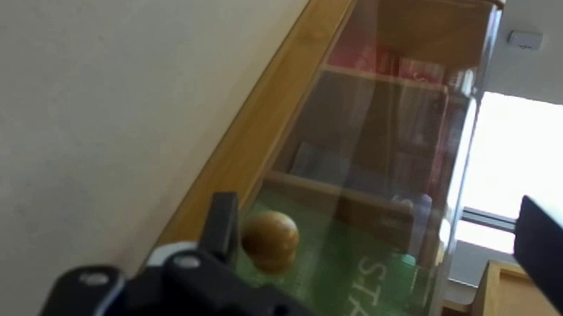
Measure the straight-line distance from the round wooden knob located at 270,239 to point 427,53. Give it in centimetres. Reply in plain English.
Roughly 14.5 centimeters.
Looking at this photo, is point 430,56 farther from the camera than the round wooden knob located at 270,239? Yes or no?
yes
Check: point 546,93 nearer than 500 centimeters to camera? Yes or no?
yes
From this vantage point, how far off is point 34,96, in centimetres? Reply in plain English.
Maybe 10.7 centimeters.
